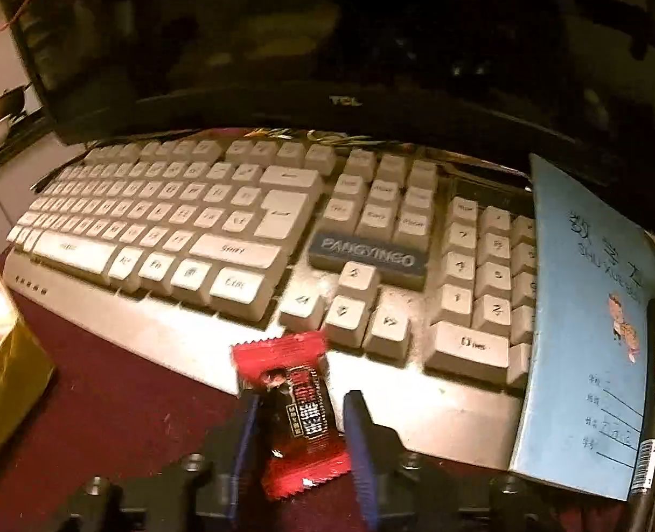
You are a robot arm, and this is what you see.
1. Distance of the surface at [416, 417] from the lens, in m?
Around 0.117 meters.
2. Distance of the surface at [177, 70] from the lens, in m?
Around 0.204 meters.
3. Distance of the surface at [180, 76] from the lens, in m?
Around 0.209 meters.
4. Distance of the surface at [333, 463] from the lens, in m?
Around 0.103 meters.
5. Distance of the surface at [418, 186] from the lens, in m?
Around 0.177 meters.
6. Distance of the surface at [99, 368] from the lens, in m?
Around 0.135 meters.
